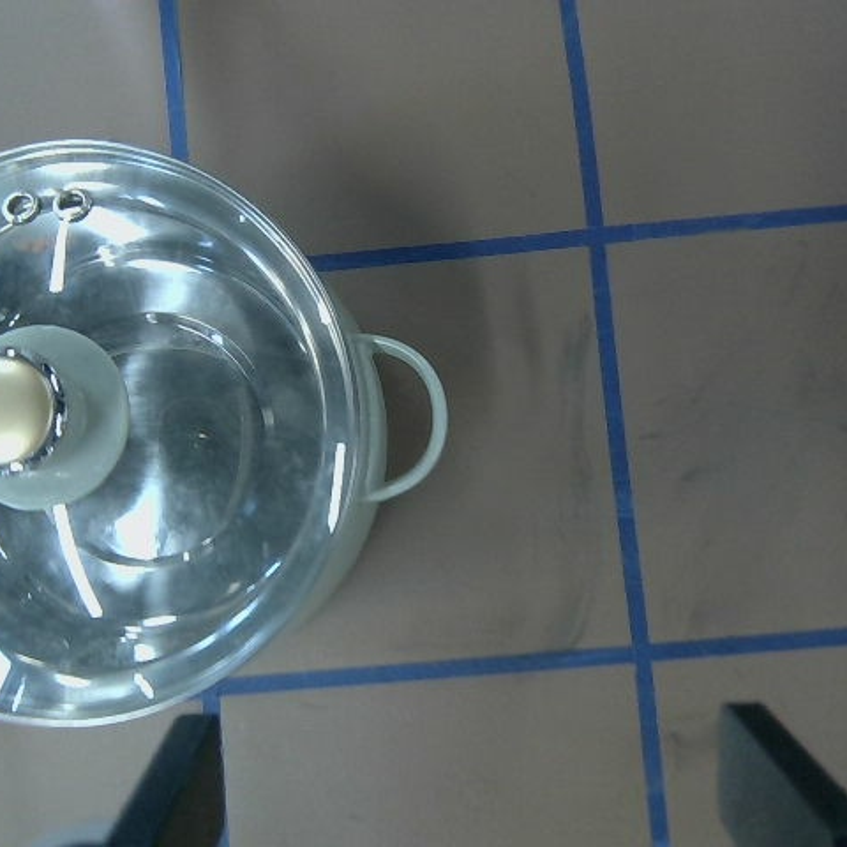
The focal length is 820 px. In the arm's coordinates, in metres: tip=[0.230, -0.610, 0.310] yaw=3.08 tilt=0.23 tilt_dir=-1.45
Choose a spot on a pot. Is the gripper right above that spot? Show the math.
Pot: at (110, 415)
Spot straight below the gripper: (451, 595)
Offset right in the picture ≈ -0.128 m
Offset up in the picture ≈ 0.083 m
Picture right, in the arm's axes = (cos(yaw), sin(yaw)) = (cos(3.08), sin(3.08)) = (-0.998, 0.062)
Picture up, in the arm's axes = (-sin(yaw), cos(yaw)) = (-0.062, -0.998)
Move = offset right · picture right + offset up · picture up = -0.128 · (-0.998, 0.062) + 0.083 · (-0.062, -0.998) = (0.123, -0.091) m
Target = tip + move = (0.230, -0.610) + (0.123, -0.091) = (0.353, -0.701) m
Distance to move = √(0.123² + (-0.091)²) = 0.153 m
Lined up (within 0.02 m)? 0.153 ≥ 0.02, so no
